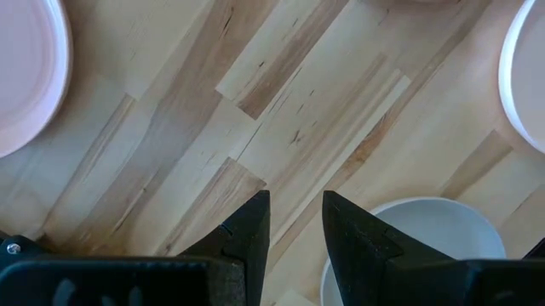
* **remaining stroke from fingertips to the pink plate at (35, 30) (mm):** 138
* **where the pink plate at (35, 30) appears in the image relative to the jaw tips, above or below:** above
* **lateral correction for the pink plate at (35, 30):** left
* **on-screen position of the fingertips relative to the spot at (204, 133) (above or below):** below
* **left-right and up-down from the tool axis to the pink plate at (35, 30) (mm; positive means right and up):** [-198, 75]
